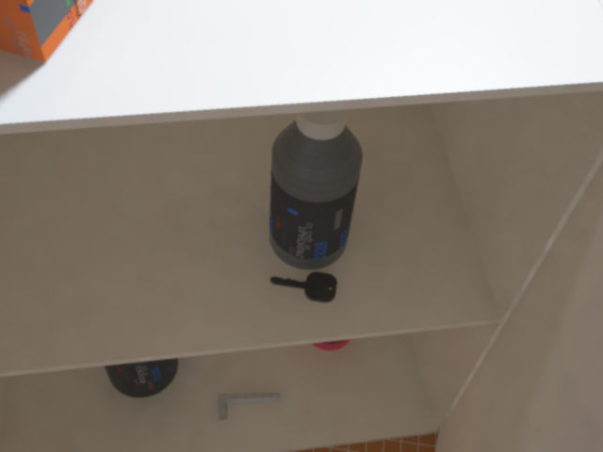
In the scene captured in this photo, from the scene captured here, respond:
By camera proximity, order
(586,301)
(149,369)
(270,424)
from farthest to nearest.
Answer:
(270,424)
(149,369)
(586,301)

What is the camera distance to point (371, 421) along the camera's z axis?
0.72 metres

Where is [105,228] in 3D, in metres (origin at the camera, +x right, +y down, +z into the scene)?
(-0.147, 0.002, 0.554)

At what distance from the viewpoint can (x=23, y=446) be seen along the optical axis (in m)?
0.69

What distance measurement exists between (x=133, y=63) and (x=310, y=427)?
0.48 m

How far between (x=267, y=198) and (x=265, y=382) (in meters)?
0.24

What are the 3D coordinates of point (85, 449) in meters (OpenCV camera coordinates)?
(-0.202, 0.209, 0.690)

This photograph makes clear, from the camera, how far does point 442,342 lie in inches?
26.45

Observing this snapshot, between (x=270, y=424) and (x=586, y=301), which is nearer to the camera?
(x=586, y=301)

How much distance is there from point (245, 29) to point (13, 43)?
102 millimetres

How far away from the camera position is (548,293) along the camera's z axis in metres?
0.42

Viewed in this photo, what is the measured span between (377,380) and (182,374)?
0.20 m

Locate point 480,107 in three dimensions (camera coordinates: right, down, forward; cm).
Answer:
(12.8, -8.5, 53.3)

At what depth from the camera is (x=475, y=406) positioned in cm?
56.1

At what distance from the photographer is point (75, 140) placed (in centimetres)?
60.1

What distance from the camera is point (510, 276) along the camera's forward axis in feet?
1.66

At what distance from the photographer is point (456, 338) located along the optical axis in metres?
0.63

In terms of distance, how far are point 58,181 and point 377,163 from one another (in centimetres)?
25.3

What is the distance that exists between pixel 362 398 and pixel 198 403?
6.34 inches

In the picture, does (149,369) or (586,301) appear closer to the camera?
(586,301)

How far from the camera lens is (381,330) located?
517 millimetres

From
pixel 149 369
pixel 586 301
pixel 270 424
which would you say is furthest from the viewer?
pixel 270 424
